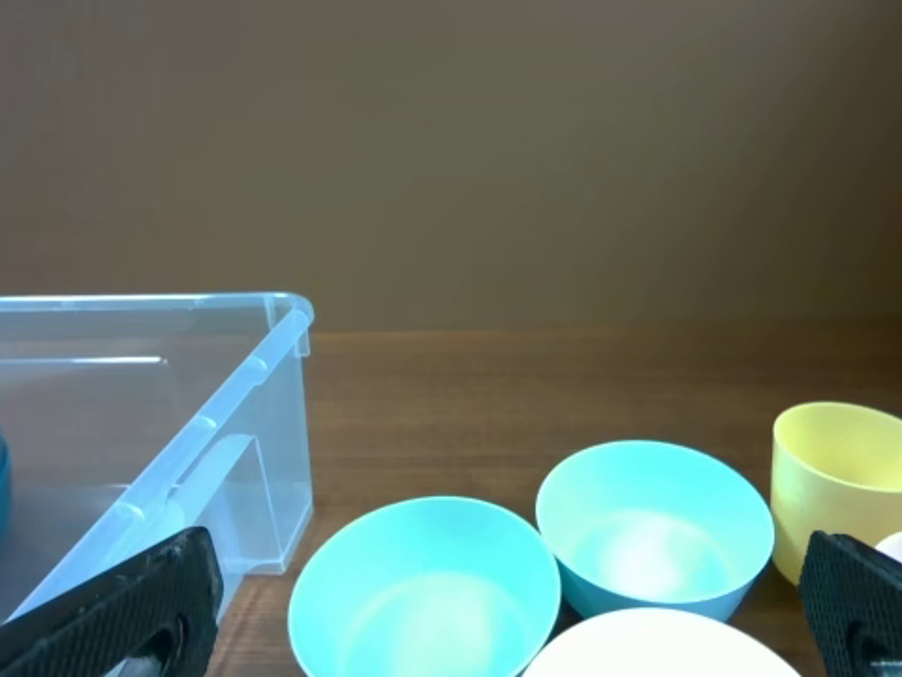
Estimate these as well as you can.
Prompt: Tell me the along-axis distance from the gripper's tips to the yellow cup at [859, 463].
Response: 0.208 meters

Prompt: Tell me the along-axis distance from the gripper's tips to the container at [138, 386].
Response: 0.238 meters

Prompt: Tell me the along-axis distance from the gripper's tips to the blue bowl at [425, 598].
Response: 0.160 meters

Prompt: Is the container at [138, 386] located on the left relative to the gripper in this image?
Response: Yep

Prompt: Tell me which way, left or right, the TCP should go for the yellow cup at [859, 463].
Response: Right

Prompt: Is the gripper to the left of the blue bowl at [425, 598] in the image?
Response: Nope

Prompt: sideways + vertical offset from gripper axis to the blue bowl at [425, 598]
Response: 0.054 meters to the left, then 0.185 meters down

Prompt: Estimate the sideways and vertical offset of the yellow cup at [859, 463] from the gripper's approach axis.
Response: 0.185 meters to the right, then 0.134 meters down

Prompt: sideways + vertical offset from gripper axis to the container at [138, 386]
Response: 0.230 meters to the left, then 0.104 meters down

